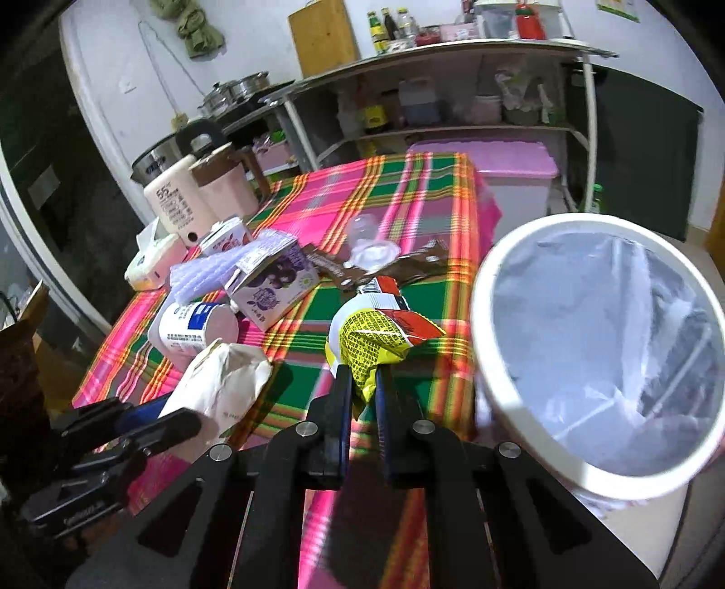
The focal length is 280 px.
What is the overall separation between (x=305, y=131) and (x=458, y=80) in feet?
2.23

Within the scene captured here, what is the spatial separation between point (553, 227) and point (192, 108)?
1.72 m

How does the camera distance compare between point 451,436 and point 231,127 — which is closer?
point 451,436

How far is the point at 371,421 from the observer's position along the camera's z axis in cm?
14.9

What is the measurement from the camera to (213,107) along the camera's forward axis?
1.06 metres

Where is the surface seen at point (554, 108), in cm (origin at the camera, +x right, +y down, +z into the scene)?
(72.2, -73.0, 64.9)

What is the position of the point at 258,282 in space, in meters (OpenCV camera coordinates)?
(-0.079, -0.018, 0.207)

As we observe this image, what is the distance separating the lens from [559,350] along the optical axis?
24.3cm

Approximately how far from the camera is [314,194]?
1.334ft

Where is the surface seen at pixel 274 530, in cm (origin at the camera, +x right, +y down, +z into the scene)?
(-1.7, 4.5, 4.0)

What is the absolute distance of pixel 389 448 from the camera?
7.2 cm

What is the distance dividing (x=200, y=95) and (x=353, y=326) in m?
1.77

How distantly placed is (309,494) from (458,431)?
0.09 m

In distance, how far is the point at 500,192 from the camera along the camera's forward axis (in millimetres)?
721

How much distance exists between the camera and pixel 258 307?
21.3cm

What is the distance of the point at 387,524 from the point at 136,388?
0.994 ft

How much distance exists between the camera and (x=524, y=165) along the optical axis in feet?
2.15

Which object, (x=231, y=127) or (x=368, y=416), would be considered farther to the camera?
(x=231, y=127)

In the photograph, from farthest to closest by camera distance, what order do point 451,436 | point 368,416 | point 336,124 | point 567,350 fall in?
point 336,124 > point 567,350 > point 368,416 > point 451,436

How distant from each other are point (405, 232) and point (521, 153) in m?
0.80

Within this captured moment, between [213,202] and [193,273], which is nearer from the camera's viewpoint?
[193,273]

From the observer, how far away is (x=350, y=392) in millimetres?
98

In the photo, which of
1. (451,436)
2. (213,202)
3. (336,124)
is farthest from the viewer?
(336,124)
